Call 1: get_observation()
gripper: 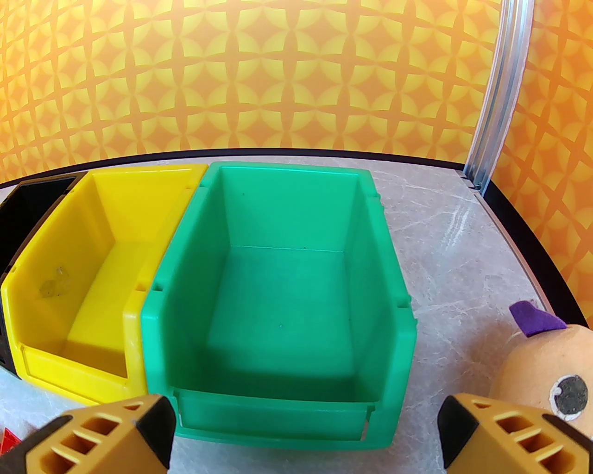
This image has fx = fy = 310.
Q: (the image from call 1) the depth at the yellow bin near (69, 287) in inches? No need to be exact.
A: 8 in.
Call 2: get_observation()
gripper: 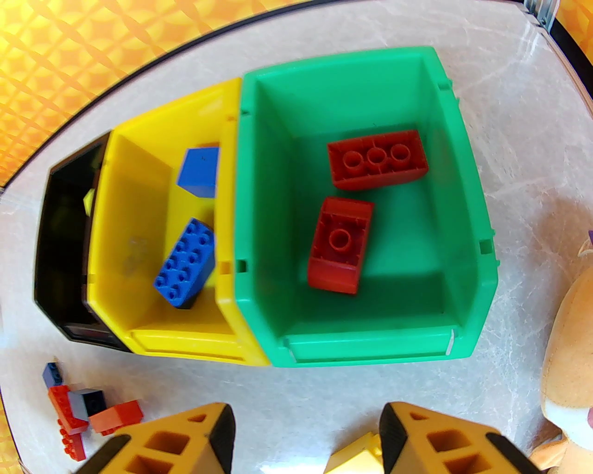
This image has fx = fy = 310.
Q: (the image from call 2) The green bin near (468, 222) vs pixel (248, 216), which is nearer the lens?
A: The green bin near (468, 222).
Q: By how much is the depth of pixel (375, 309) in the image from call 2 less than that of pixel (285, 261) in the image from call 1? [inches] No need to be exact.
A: 2 in.
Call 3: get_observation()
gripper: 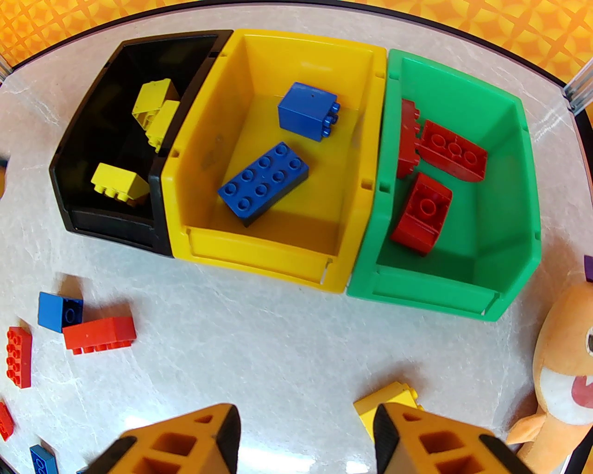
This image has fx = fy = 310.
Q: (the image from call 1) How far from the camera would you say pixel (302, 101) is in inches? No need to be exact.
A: 15 in.
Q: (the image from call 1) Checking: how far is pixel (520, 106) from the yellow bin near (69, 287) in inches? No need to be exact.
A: 23 in.
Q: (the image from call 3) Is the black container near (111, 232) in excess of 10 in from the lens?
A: No.
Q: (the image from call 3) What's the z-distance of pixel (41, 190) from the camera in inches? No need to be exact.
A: 10 in.
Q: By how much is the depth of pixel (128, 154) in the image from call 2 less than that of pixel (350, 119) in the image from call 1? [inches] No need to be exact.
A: 8 in.
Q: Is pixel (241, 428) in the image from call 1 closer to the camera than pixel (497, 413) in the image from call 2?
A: Yes.
